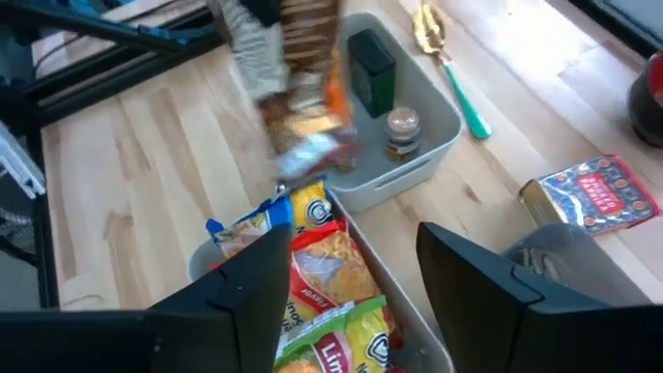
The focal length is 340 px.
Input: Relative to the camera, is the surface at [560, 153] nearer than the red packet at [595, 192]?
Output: no
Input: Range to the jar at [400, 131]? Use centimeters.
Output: 32.7 centimetres
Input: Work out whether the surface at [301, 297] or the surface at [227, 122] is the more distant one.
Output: the surface at [227, 122]
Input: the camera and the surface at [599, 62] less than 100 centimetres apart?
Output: yes
